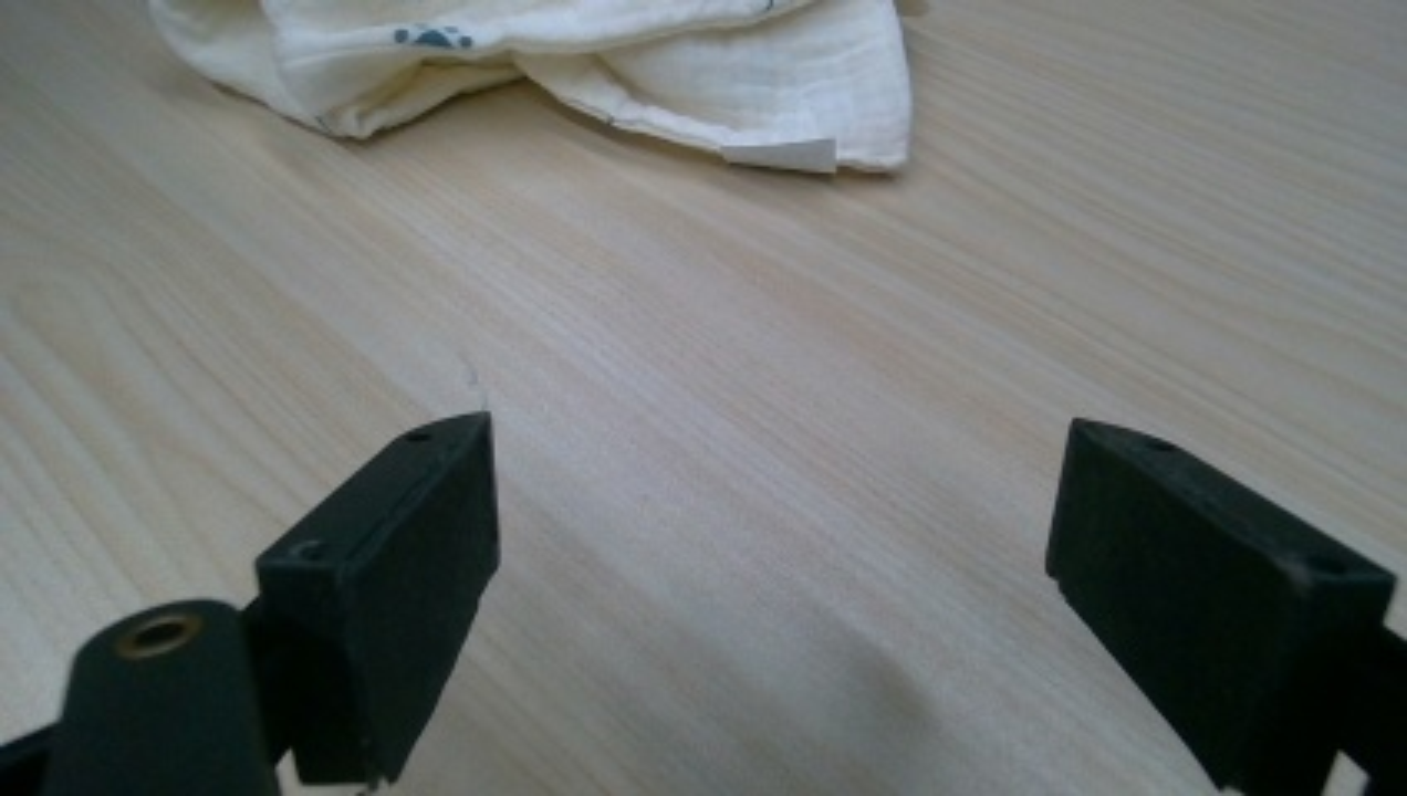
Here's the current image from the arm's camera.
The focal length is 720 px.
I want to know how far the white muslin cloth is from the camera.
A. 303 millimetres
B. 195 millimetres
B.
